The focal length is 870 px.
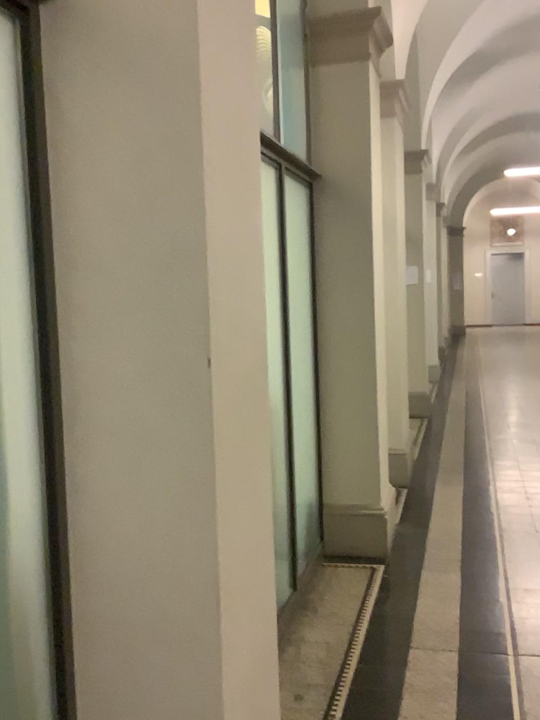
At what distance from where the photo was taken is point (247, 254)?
189cm

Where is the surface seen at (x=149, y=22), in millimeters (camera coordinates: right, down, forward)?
(-239, -671, 1725)

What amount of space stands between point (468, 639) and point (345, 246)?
2.24 m

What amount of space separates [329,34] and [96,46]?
3.30 m

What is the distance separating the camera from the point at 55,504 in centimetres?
188

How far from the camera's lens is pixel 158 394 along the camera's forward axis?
5.92 feet

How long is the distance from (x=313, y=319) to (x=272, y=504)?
222 cm

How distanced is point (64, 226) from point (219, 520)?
688 millimetres

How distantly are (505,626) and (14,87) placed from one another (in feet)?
10.4

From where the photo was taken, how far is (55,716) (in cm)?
189

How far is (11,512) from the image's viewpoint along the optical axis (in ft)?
5.67

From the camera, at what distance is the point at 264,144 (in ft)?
12.9

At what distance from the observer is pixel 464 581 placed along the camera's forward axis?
4425 mm

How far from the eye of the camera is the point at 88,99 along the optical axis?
178cm

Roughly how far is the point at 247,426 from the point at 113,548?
15.6 inches

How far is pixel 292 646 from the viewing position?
3757 mm

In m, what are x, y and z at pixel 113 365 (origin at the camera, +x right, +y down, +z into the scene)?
(-0.33, 0.01, 1.82)

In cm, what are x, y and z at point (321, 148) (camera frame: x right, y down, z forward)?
(28, -116, 477)
